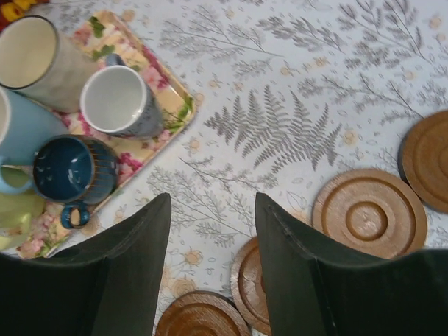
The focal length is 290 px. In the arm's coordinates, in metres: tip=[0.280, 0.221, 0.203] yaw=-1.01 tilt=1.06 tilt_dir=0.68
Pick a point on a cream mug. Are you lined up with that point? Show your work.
Cream mug: pixel (35, 61)
Going straight down, the gripper lands at: (247, 208)
Offset right in the picture ~ -0.234 m
Offset up in the picture ~ 0.165 m
Picture right, in the arm's axes = (cos(yaw), sin(yaw)) = (cos(-1.01), sin(-1.01)) = (0.532, -0.847)
Picture up, in the arm's axes = (-sin(yaw), cos(yaw)) = (0.847, 0.532)
Move = offset right * picture right + offset up * picture up = -0.234 * (0.532, -0.847) + 0.165 * (0.847, 0.532) = (0.015, 0.286) m
New position = tip + move = (0.280, 0.221) + (0.015, 0.286) = (0.295, 0.507) m
Distance to move = sqrt(0.015**2 + 0.286**2) = 0.286 m
Lined up (within 0.02 m)? 0.286 >= 0.02, so no
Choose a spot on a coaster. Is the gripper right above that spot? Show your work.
Coaster: pixel (365, 208)
Going straight down, the gripper lands at: (247, 208)
Offset right in the picture ~ 0.124 m
Offset up in the picture ~ -0.001 m
Picture right, in the arm's axes = (cos(yaw), sin(yaw)) = (cos(-1.01), sin(-1.01)) = (0.532, -0.847)
Picture up, in the arm's axes = (-sin(yaw), cos(yaw)) = (0.847, 0.532)
Move = offset right * picture right + offset up * picture up = 0.124 * (0.532, -0.847) + (-0.001) * (0.847, 0.532) = (0.065, -0.106) m
New position = tip + move = (0.280, 0.221) + (0.065, -0.106) = (0.345, 0.115) m
Distance to move = sqrt(0.065**2 + (-0.106)**2) = 0.124 m
Lined up (within 0.02 m)? 0.124 >= 0.02, so no
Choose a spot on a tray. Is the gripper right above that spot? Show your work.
Tray: pixel (104, 35)
Going straight down, the gripper lands at: (247, 208)
Offset right in the picture ~ -0.194 m
Offset up in the picture ~ 0.236 m
Picture right, in the arm's axes = (cos(yaw), sin(yaw)) = (cos(-1.01), sin(-1.01)) = (0.532, -0.847)
Picture up, in the arm's axes = (-sin(yaw), cos(yaw)) = (0.847, 0.532)
Move = offset right * picture right + offset up * picture up = -0.194 * (0.532, -0.847) + 0.236 * (0.847, 0.532) = (0.097, 0.290) m
New position = tip + move = (0.280, 0.221) + (0.097, 0.290) = (0.377, 0.511) m
Distance to move = sqrt(0.097**2 + 0.290**2) = 0.306 m
Lined up (within 0.02 m)? 0.306 >= 0.02, so no
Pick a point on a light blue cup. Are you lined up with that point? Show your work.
Light blue cup: pixel (16, 125)
Going straight down, the gripper lands at: (247, 208)
Offset right in the picture ~ -0.223 m
Offset up in the picture ~ 0.080 m
Picture right, in the arm's axes = (cos(yaw), sin(yaw)) = (cos(-1.01), sin(-1.01)) = (0.532, -0.847)
Picture up, in the arm's axes = (-sin(yaw), cos(yaw)) = (0.847, 0.532)
Move = offset right * picture right + offset up * picture up = -0.223 * (0.532, -0.847) + 0.080 * (0.847, 0.532) = (-0.051, 0.231) m
New position = tip + move = (0.280, 0.221) + (-0.051, 0.231) = (0.229, 0.452) m
Distance to move = sqrt((-0.051)**2 + 0.231**2) = 0.237 m
Lined up (within 0.02 m)? 0.237 >= 0.02, so no
